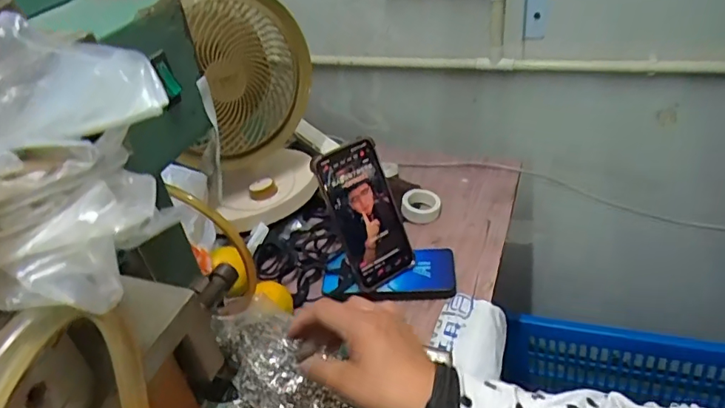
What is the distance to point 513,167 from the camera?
0.815m

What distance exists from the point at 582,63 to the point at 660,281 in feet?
1.816

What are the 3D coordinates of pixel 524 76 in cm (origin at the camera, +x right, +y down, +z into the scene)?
(28.9, -22.8, 92.6)

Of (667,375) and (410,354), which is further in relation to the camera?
(667,375)

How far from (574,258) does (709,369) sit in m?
0.314

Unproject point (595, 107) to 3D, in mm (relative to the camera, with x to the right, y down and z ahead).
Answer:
(405, -168, 901)

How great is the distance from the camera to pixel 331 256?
67.3cm

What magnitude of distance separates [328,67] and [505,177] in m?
0.433

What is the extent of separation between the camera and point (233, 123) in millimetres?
665

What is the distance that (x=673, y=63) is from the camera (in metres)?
0.829

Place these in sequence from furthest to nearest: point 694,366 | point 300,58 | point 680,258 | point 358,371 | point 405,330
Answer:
point 680,258
point 694,366
point 300,58
point 405,330
point 358,371

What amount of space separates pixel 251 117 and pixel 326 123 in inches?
18.35

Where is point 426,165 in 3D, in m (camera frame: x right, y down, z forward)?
(0.103, -0.062, 0.834)

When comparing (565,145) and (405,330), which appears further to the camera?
(565,145)

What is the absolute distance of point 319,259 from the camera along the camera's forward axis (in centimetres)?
68.4

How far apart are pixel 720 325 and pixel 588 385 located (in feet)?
1.443

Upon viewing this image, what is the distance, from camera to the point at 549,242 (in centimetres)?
108.6

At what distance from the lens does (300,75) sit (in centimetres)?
65.9

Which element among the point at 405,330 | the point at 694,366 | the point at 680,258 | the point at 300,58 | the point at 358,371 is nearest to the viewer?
the point at 358,371

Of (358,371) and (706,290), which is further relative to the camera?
(706,290)

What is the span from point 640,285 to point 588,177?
344mm

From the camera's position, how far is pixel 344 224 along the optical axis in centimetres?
58.6

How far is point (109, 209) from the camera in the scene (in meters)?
0.115
